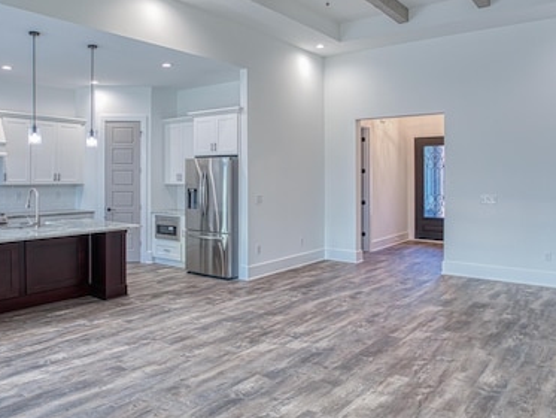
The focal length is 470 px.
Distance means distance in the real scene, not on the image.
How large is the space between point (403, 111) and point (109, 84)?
4.62 meters

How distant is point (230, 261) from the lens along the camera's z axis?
6.56 metres

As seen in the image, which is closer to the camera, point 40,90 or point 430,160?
point 40,90

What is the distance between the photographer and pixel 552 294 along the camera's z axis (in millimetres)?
6004

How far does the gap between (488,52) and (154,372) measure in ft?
19.6

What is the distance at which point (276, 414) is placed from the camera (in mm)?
2938

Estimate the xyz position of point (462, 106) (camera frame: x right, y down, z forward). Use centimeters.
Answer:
(259, -146, 685)

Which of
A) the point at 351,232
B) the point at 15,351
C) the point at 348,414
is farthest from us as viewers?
the point at 351,232

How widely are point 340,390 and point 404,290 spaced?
3.06m

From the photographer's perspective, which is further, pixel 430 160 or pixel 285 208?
pixel 430 160

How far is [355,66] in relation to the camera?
7.69 metres

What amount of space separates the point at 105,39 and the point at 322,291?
3.86m

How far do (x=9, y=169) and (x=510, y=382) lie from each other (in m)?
6.61

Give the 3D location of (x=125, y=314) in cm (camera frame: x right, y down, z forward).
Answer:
(-159, 109, 487)

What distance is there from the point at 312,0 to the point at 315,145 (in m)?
2.36

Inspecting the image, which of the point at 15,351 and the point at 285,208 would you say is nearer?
the point at 15,351

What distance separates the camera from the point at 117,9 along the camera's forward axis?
472 cm

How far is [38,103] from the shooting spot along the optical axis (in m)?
7.07

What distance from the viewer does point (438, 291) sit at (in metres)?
6.06

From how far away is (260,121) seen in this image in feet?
21.9

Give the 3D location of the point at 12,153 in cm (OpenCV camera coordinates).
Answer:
(-392, -82, 663)

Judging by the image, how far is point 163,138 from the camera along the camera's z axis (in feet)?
25.3

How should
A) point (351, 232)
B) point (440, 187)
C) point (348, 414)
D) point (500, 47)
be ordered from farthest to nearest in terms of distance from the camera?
point (440, 187) > point (351, 232) > point (500, 47) > point (348, 414)
